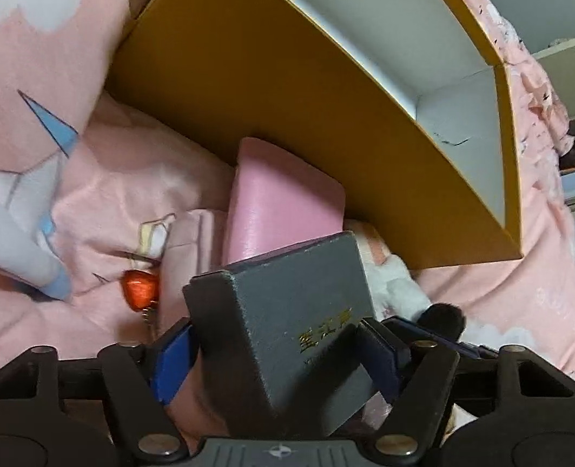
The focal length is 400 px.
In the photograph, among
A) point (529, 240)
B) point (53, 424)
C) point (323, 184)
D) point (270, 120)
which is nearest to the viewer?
point (53, 424)

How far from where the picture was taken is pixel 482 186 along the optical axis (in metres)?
0.33

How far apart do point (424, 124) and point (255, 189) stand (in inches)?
11.33

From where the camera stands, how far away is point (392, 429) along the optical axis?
0.06 metres

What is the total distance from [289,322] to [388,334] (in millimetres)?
33

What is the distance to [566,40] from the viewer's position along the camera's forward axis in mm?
1575

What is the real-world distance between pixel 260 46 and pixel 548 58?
88.13 inches

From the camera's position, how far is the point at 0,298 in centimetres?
9.5

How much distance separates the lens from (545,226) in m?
0.44

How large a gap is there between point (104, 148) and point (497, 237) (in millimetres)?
250

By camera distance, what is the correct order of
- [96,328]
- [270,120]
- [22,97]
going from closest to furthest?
[22,97]
[96,328]
[270,120]

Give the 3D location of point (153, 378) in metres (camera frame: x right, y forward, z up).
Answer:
(-0.032, 0.090, -0.035)

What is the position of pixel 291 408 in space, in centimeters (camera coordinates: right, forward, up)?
(0.2, 12.6, -5.8)

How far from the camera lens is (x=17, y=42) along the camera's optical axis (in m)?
0.09

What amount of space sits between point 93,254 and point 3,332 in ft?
0.27

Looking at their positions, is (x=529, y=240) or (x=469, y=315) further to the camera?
(x=529, y=240)

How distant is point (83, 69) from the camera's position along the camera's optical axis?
0.13 meters

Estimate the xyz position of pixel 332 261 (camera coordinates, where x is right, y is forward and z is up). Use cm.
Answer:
(1.7, 15.3, -1.1)

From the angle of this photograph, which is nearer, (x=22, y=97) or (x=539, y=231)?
(x=22, y=97)

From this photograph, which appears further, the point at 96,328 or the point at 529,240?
the point at 529,240

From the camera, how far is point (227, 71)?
0.537 ft

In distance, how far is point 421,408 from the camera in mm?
70

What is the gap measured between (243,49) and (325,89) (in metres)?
0.04
